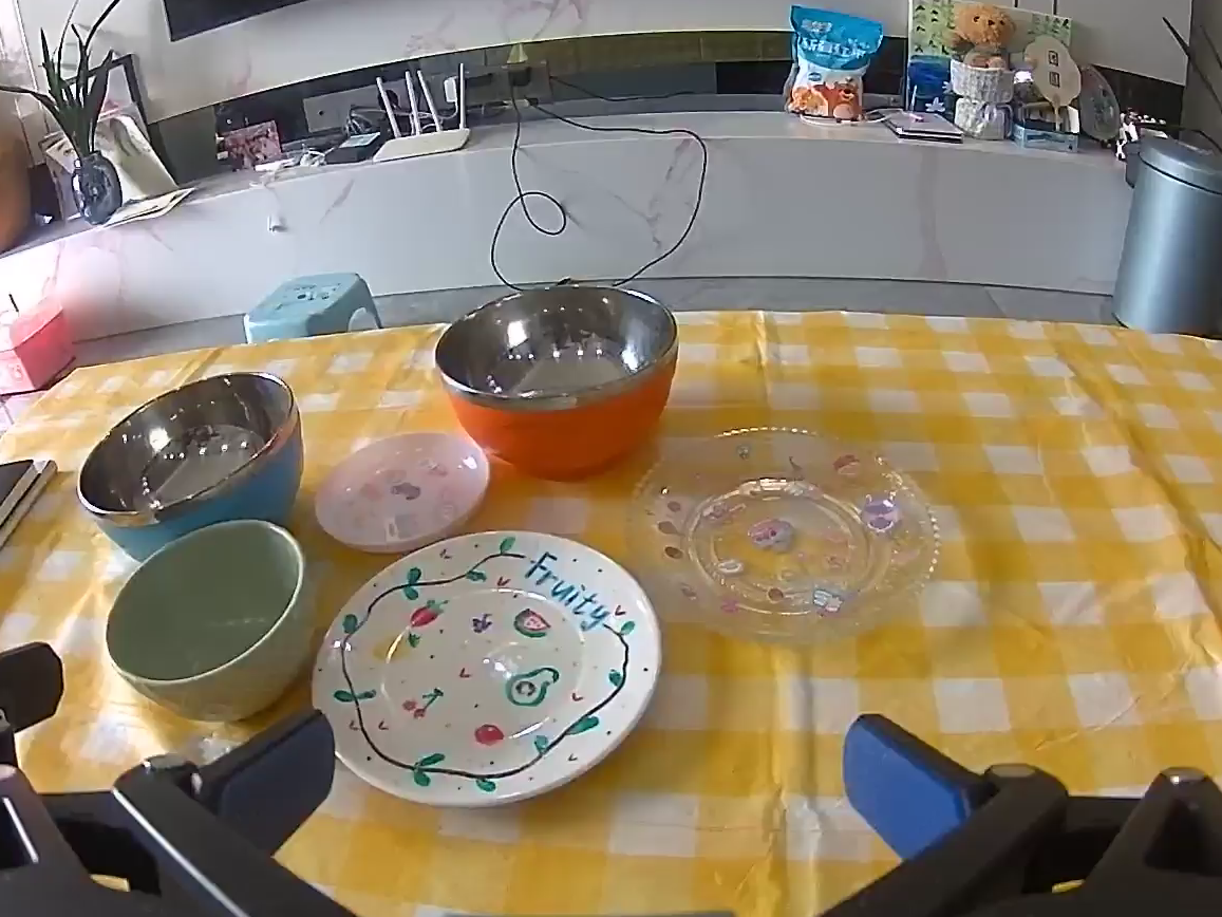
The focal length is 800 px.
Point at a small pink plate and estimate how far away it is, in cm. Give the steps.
Location: (405, 490)
Edges: (315, 515), (490, 470)
Span in pixels = √((490 − 315)² + (515 − 470)²) = 181 px
Actual span ≈ 9.6 cm
Distance from the camera = focal length × actual span / span in pixels = 800 × 9.6 / 181 = 42.4 cm
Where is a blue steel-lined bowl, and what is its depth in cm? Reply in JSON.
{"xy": [193, 464], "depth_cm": 39.2}
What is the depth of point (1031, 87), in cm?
126.1
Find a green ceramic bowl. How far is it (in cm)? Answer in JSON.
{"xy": [209, 617], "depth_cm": 33.0}
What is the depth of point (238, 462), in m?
0.393
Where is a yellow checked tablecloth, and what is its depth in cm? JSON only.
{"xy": [1133, 580], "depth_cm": 31.9}
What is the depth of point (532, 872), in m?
0.254
